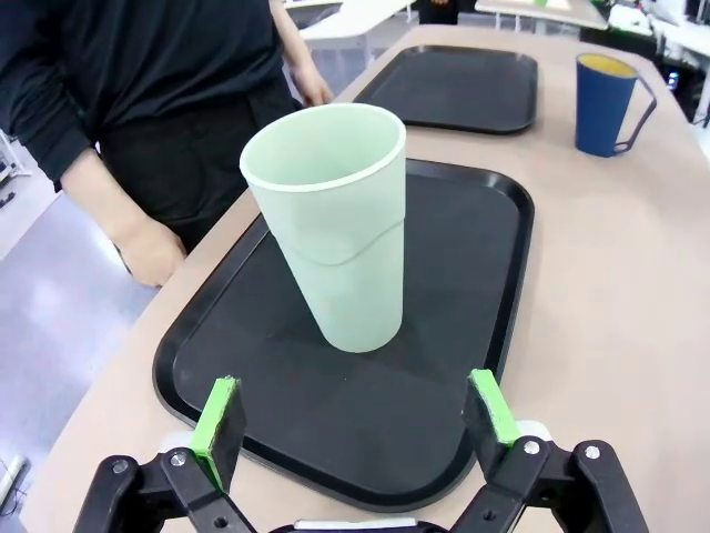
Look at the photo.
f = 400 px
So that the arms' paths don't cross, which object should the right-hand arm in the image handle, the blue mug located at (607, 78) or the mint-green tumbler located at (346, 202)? The blue mug.
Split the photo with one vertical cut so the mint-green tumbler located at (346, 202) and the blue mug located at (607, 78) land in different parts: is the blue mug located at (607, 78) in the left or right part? Right.
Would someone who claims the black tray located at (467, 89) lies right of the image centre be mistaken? No.
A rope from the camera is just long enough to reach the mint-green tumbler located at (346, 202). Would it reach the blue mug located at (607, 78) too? No.
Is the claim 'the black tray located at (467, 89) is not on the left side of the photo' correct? Yes.
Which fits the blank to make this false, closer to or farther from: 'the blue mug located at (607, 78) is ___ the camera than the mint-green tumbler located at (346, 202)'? Closer to.
